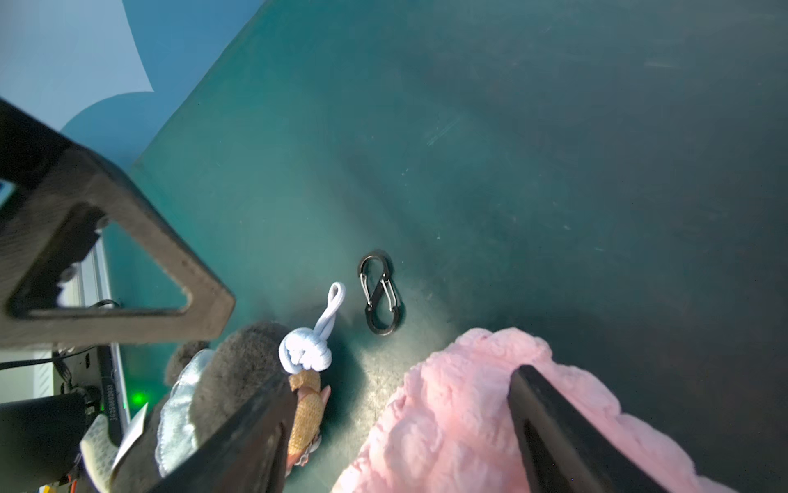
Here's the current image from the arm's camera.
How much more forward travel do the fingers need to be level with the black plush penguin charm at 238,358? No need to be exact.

34 millimetres.

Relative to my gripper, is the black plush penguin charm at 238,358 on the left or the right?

Left.

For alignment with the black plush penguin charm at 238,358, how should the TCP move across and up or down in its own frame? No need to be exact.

Left by 78 millimetres and down by 24 millimetres.

